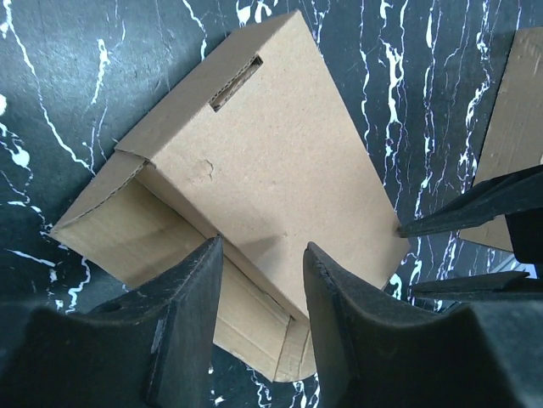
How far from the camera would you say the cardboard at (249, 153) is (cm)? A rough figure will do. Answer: 14 centimetres
